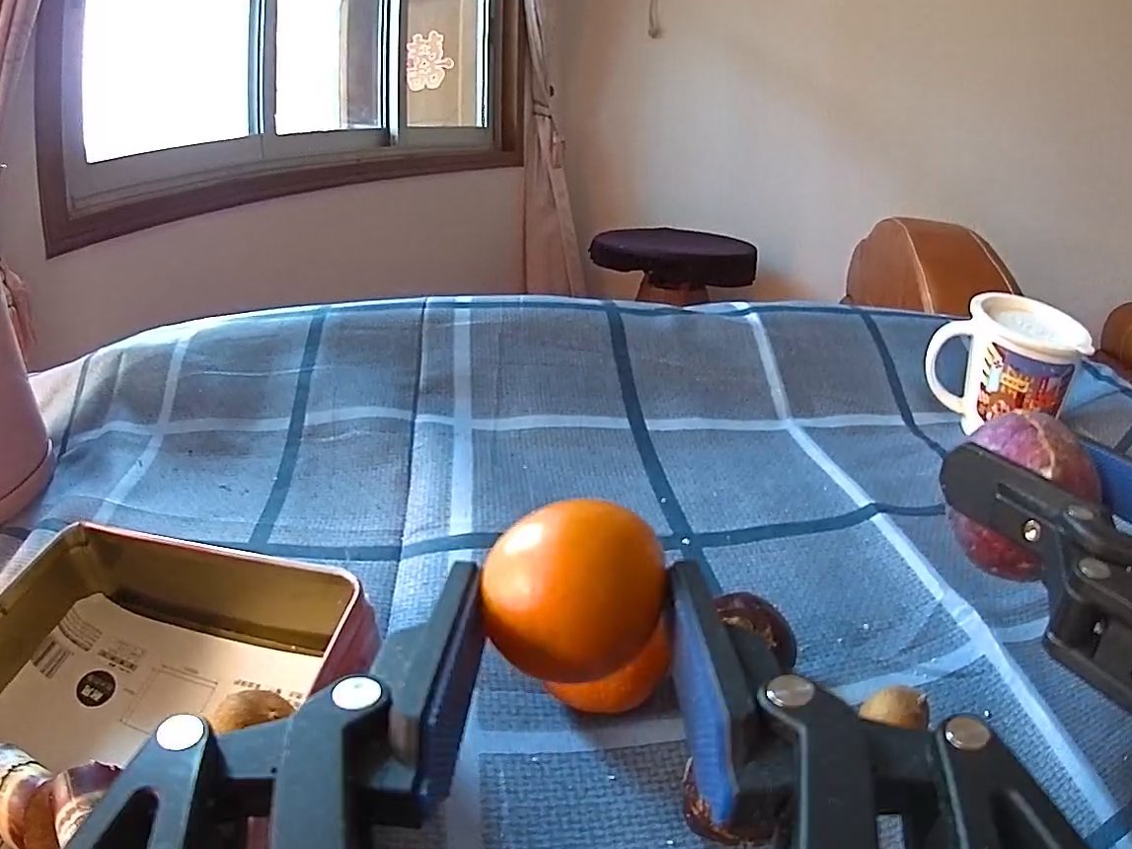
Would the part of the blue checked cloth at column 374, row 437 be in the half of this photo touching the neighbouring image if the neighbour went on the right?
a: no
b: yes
a
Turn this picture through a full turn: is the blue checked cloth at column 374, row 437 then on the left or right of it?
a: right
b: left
b
